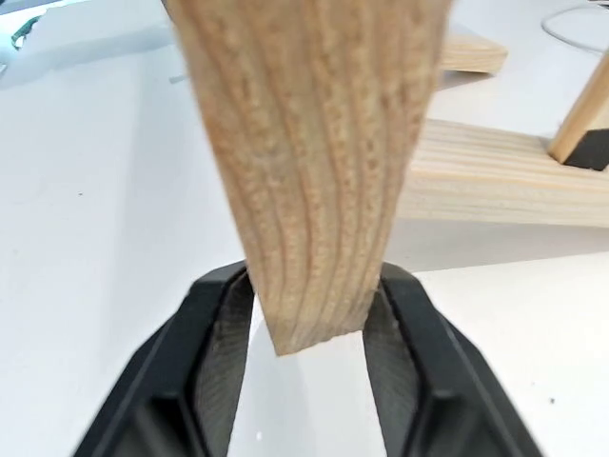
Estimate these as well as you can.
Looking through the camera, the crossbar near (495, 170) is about 11.5 centimeters away.
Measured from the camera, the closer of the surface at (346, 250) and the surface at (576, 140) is the surface at (346, 250).
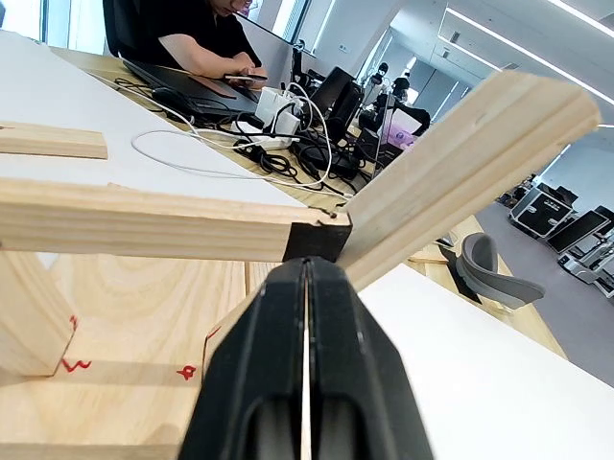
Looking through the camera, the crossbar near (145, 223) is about 10.2 centimeters away.
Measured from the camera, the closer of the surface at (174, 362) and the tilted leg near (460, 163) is the tilted leg near (460, 163).
